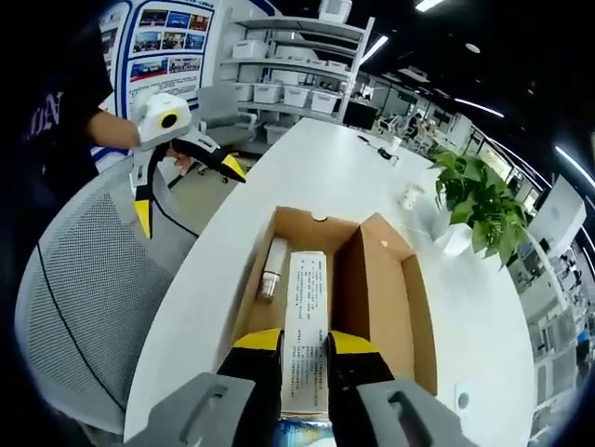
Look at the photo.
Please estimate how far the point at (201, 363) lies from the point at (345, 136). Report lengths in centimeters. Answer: 127.7 centimeters
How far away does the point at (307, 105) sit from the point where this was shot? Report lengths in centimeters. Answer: 189.9 centimeters
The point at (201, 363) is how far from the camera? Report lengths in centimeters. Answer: 20.8 centimeters
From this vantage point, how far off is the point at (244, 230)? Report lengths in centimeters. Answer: 39.8 centimeters
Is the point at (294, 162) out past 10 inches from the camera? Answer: Yes
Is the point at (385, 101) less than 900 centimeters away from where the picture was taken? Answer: Yes
